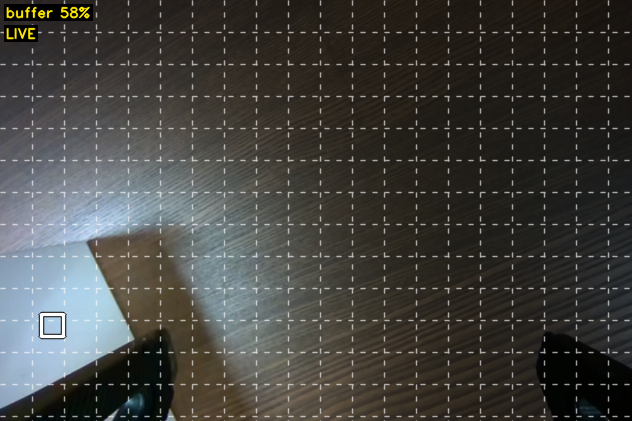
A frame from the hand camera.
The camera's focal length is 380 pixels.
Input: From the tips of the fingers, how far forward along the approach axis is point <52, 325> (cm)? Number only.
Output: 12.0
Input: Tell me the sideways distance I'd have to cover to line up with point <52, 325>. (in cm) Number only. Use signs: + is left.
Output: 20.7
